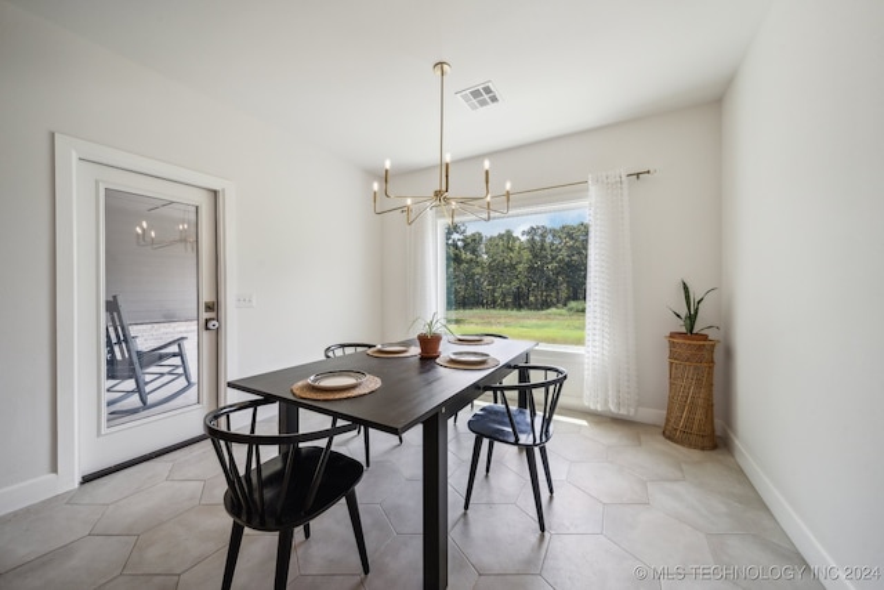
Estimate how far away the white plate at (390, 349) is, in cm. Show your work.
Edges: (374, 349), (409, 348)
True size ≈ 24.1 cm
Size in the image = √((409 − 374)² + (349 − 348)²) = 35 px
Focal length ≈ 330 px
Depth = focal length × true size ÷ size in the image = 330 × 24.1 ÷ 35 = 227.2 cm
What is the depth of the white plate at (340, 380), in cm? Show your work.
Edges: (307, 382), (366, 376)
True size ≈ 28.8 cm
Size in the image = √((366 − 307)² + (382 − 376)²) = 59 px
Depth = focal length × true size ÷ size in the image = 330 × 28.8 ÷ 59 = 161.1 cm
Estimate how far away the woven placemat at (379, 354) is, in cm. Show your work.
Edges: (367, 354), (419, 351)
True size ≈ 35.1 cm
Size in the image = √((419 − 367)² + (354 − 351)²) = 52 px
Depth = focal length × true size ÷ size in the image = 330 × 35.1 ÷ 52 = 222.8 cm
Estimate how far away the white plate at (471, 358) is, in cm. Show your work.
Edges: (449, 358), (489, 358)
True size ≈ 24.3 cm
Size in the image = 489 − 449 = 40 px
Depth = focal length × true size ÷ size in the image = 330 × 24.3 ÷ 40 = 200.5 cm
